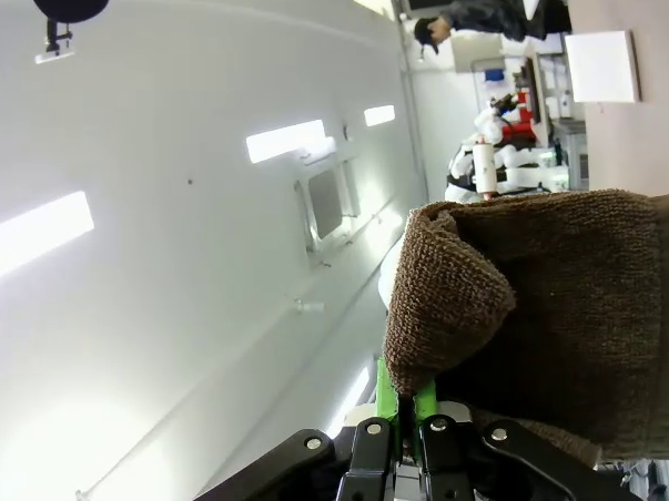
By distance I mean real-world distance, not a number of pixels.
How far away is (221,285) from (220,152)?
2.550 ft

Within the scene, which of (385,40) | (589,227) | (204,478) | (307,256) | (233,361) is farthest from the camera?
(385,40)

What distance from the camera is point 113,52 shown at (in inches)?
61.12

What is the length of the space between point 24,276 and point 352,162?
10.297 feet

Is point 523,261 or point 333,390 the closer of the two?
point 523,261

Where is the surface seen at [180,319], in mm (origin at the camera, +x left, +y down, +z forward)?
(793, 354, 1958)

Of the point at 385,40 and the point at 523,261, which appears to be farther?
the point at 385,40

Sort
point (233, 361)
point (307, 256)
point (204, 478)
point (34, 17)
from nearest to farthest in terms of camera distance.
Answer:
point (34, 17)
point (204, 478)
point (233, 361)
point (307, 256)

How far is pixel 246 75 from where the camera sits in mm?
2489

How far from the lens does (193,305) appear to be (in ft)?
6.720

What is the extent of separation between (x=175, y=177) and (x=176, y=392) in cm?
111.4

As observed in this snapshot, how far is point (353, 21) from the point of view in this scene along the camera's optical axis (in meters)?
4.164

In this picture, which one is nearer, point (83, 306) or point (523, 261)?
point (523, 261)

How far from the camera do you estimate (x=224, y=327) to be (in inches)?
88.45

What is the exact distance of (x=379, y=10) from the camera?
5406 millimetres

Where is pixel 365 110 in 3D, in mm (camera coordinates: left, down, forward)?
(-348, -1559, 4307)

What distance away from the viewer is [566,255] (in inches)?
4.59

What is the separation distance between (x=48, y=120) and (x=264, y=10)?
1955 millimetres

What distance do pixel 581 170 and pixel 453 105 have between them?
4.239 metres

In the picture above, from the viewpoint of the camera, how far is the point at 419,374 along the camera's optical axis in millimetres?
114

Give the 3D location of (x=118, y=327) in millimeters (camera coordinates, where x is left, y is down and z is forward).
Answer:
(970, 341, 1615)

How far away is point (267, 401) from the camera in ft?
8.345

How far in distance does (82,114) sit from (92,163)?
0.736 feet
